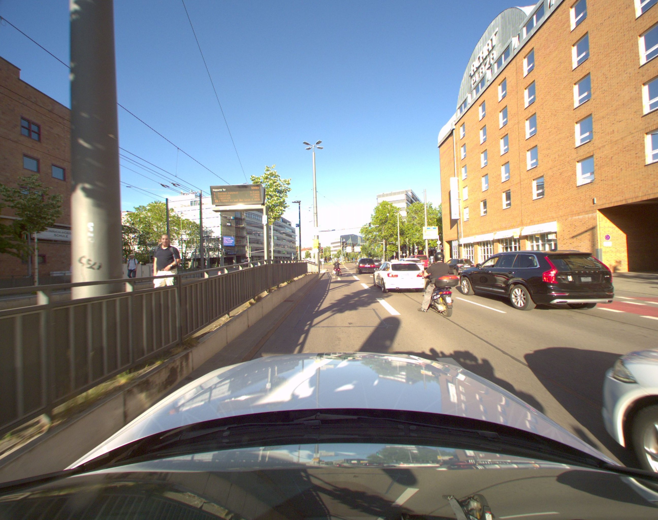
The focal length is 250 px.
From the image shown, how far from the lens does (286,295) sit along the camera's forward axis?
9119 millimetres

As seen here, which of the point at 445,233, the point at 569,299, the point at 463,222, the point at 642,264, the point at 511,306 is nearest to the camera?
the point at 569,299

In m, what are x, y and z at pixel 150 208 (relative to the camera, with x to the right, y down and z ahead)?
(-51.21, -13.87, 68.93)

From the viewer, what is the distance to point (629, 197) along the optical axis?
14535 mm

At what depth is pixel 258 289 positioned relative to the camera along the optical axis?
20.6 ft

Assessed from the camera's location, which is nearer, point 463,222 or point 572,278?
point 572,278

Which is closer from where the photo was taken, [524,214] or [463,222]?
[524,214]

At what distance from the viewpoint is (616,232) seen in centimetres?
1629

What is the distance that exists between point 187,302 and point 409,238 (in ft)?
264

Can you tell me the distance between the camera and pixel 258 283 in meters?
6.44

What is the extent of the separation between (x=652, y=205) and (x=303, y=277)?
23.3 m

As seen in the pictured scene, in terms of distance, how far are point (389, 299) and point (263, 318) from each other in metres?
4.98

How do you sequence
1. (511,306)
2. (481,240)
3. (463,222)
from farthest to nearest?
(463,222)
(481,240)
(511,306)

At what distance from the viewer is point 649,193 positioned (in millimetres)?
13608

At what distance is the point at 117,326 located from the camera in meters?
2.25

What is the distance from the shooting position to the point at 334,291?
12170mm

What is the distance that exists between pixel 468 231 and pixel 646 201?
17.6m

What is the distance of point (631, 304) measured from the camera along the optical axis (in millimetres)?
7815

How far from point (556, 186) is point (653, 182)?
605 centimetres

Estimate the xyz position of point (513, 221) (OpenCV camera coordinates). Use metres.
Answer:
(17.64, -3.56, 24.07)

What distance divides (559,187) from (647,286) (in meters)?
10.8

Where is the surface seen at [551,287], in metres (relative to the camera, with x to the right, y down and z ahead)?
(5.60, 0.72, 6.33)

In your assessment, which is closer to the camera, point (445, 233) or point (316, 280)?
point (316, 280)
